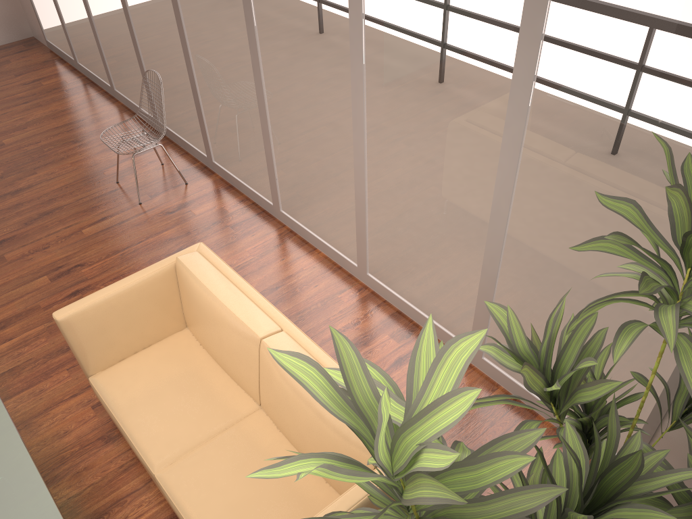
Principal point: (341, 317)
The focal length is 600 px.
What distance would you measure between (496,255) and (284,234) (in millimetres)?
2084

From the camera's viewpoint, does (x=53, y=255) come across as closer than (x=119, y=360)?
No

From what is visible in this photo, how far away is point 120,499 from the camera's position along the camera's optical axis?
309 centimetres

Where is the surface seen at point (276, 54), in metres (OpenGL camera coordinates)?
(-0.40, 1.61, -3.66)

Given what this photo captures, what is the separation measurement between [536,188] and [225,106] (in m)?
2.81

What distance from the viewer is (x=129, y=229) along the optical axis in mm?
4771

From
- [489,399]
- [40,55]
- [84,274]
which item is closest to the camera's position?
[489,399]

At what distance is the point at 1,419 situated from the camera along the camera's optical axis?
9.15 feet

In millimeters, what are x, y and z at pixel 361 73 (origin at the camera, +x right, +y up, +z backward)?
(106, 1272, -3107)

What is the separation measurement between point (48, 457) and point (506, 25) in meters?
3.11

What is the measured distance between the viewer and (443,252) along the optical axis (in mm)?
3308

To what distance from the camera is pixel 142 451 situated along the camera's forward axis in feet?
9.21

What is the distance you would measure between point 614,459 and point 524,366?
36cm

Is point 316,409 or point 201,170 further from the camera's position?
point 201,170

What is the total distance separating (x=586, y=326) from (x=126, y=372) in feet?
7.59

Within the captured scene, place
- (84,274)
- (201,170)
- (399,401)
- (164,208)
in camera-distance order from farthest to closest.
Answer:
(201,170)
(164,208)
(84,274)
(399,401)

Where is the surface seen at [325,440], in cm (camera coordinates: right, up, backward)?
(-7, -51, -248)

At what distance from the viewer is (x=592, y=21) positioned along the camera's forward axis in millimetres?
2048

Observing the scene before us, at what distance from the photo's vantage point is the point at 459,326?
3534mm

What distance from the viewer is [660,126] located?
6.69 feet

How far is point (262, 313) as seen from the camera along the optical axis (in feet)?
9.34

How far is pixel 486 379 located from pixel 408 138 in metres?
1.47

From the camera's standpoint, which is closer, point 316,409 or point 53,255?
point 316,409
